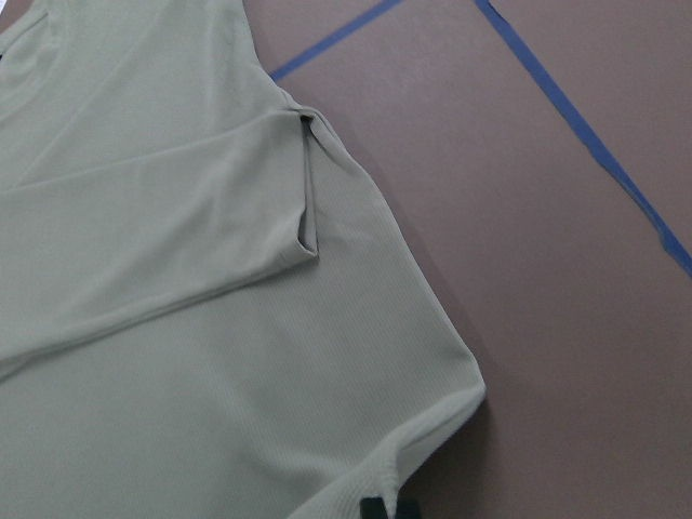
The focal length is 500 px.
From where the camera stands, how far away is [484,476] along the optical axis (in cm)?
28.8

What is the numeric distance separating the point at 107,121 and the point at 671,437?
466 millimetres

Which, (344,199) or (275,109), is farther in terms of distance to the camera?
(275,109)

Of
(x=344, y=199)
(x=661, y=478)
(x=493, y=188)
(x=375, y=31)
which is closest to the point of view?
(x=661, y=478)

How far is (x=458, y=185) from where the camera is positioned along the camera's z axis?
0.335 m

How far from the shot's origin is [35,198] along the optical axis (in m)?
0.429

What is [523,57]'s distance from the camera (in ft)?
1.128

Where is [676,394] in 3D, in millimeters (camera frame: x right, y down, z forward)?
(180, 75, 273)

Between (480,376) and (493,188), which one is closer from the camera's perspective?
(480,376)

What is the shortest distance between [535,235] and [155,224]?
27.8 centimetres

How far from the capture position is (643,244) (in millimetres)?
295

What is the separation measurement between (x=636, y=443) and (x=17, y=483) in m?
0.415

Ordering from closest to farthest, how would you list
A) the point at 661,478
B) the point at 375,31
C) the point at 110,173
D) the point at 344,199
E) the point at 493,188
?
the point at 661,478
the point at 493,188
the point at 344,199
the point at 375,31
the point at 110,173

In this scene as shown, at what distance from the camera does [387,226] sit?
33.9 centimetres

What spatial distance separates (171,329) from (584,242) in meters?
0.286

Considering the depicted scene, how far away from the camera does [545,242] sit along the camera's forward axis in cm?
31.1

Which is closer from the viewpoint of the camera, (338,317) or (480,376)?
(480,376)

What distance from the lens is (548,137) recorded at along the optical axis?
32.6 cm

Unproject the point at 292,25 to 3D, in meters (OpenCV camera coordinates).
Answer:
(-0.045, -0.189, 0.405)

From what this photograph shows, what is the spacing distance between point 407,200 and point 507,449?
167mm

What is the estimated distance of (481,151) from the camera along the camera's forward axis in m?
0.336

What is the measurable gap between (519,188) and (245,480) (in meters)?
0.259

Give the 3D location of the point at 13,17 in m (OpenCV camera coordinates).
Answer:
(-0.340, -0.244, 0.505)
